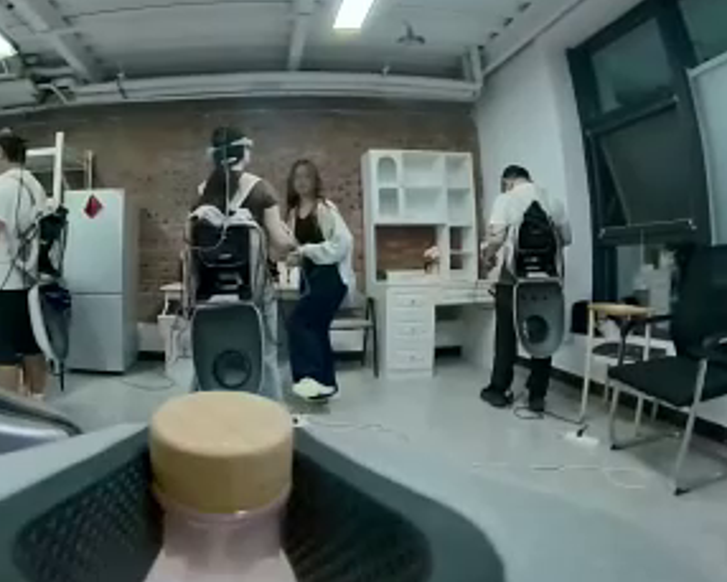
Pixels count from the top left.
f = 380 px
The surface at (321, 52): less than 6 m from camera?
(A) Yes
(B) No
A
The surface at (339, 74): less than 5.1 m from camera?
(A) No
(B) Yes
B
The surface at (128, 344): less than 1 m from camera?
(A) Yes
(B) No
B
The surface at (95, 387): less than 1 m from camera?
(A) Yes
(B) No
B
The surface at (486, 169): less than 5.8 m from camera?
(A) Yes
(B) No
A
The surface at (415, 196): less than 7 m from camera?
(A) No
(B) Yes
B
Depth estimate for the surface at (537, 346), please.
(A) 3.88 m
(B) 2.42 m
B
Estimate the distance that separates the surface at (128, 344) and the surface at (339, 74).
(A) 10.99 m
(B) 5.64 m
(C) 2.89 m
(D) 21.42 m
C
